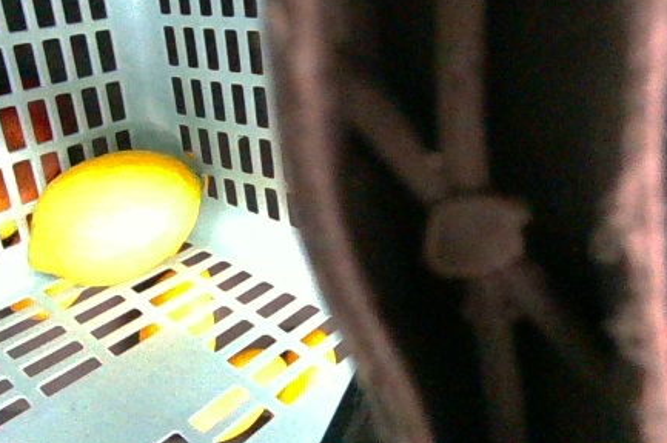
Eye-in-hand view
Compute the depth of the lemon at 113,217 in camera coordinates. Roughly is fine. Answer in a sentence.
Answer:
The distance from the camera to the lemon at 113,217 is 11 inches.
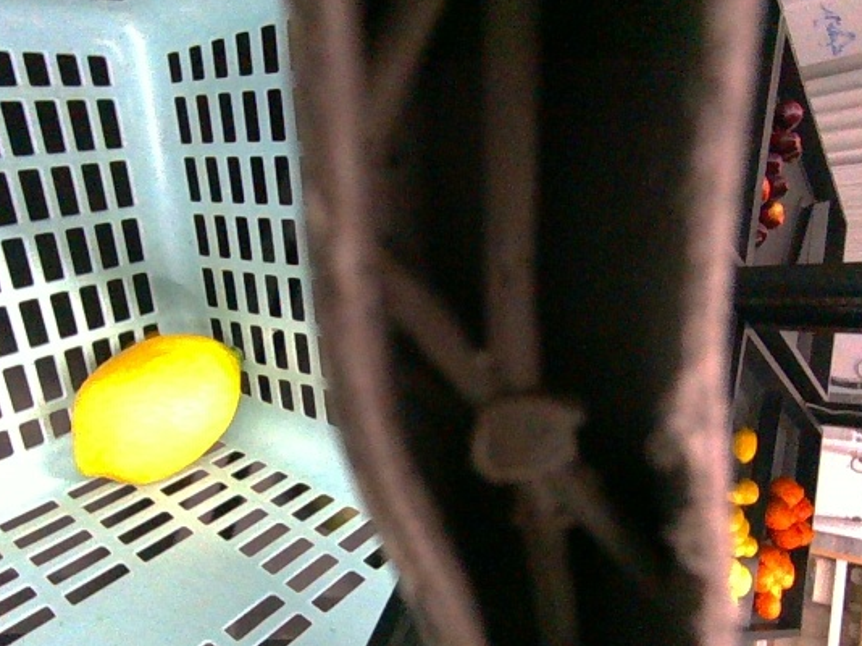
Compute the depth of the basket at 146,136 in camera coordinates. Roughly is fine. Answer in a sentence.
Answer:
The distance from the camera to the basket at 146,136 is 12 inches.
